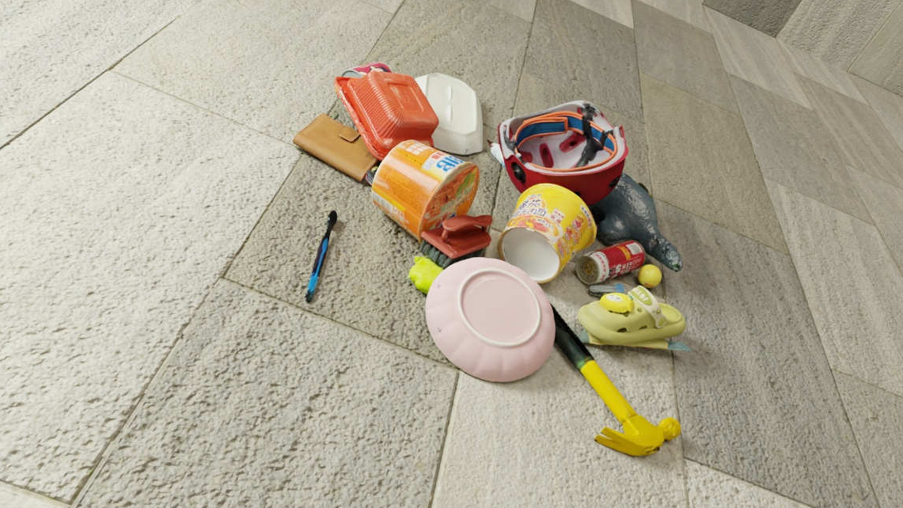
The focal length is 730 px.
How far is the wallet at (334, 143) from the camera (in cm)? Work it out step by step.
Edges: (306, 125), (375, 165)
Actual size across the line of sight ≈ 13.3 cm
Size in pixels = √((375 − 306)² + (165 − 125)²) = 80 px
Distance = focal length × actual size / size in pixels = 730 × 13.3 / 80 = 121.4 cm
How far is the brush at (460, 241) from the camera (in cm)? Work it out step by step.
Edges: (420, 246), (491, 222)
Actual size across the line of sight ≈ 11.4 cm
Size in pixels = √((491 − 420)² + (246 − 222)²) = 75 px
Distance = focal length × actual size / size in pixels = 730 × 11.4 / 75 = 111.0 cm
